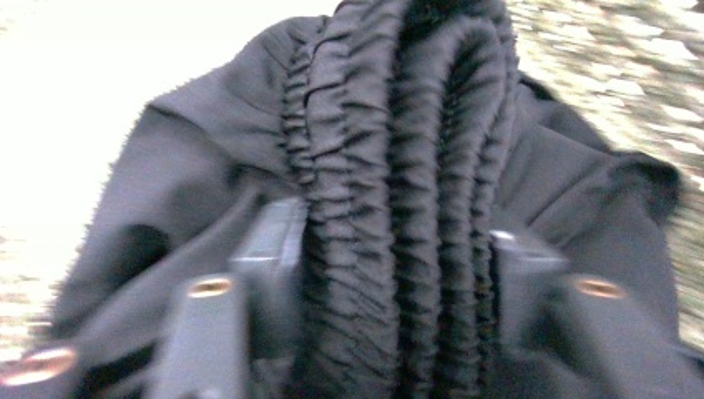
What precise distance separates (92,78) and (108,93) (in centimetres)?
1.5

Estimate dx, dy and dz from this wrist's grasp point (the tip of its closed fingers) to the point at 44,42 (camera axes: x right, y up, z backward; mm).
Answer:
(-192, 101, -98)

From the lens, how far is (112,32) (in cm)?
20.5

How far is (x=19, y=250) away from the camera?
0.622ft

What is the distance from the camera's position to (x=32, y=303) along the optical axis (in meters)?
0.182

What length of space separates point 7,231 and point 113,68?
10.5 cm

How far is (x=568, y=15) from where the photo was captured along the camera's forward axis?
16.2 centimetres

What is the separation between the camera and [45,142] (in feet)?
0.660

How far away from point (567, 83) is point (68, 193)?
0.836 feet

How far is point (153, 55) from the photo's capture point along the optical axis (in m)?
0.198

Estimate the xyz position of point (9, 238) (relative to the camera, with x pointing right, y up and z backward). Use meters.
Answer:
(-0.184, -0.021, -0.192)

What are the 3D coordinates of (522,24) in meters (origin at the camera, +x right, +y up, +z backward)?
(0.077, 0.080, -0.163)

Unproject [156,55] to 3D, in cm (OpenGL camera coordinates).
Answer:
(-10.8, 7.9, -19.7)

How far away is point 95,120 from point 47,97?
0.037 metres

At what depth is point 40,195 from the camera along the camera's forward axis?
0.641 feet

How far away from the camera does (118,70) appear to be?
201mm

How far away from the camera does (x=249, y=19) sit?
0.624 ft

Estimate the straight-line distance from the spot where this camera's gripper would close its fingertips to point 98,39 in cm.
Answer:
20.7

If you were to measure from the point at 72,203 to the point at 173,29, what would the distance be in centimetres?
10.9
